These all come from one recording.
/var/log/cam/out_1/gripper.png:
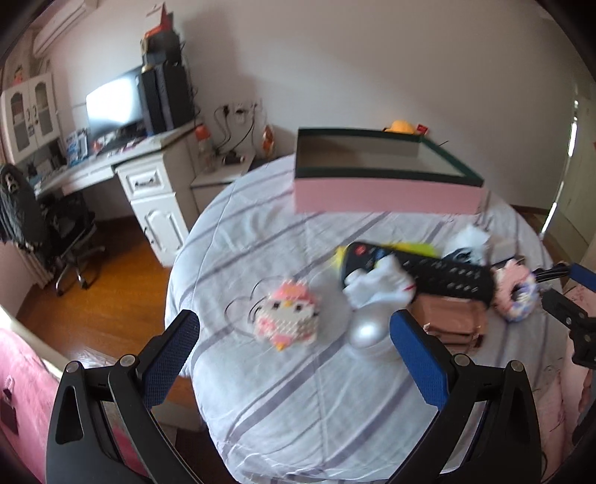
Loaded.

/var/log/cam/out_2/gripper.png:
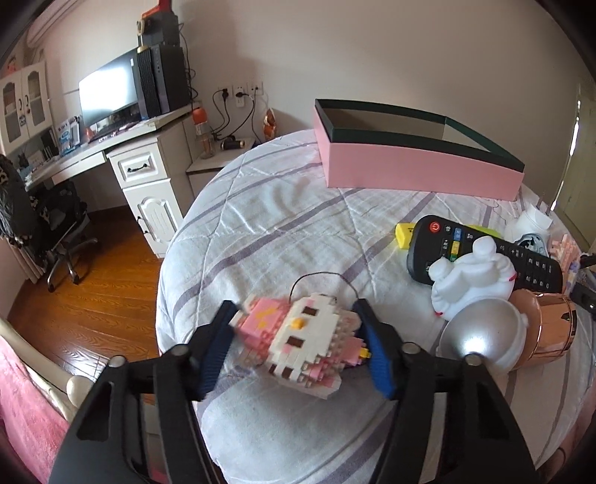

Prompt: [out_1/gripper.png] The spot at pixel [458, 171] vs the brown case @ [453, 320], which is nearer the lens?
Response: brown case @ [453, 320]

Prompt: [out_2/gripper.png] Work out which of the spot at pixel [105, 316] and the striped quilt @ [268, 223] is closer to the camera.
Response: striped quilt @ [268, 223]

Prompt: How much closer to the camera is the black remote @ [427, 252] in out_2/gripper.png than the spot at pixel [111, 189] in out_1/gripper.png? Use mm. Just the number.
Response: 1339

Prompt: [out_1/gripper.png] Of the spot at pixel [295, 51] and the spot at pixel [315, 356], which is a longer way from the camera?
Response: spot at pixel [295, 51]

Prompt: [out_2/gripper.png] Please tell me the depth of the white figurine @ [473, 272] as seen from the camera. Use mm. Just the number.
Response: 82

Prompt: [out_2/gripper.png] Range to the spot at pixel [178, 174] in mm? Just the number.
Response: 918

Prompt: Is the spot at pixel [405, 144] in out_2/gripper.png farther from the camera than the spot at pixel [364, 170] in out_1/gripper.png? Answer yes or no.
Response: no

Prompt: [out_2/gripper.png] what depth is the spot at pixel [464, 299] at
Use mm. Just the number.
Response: 88

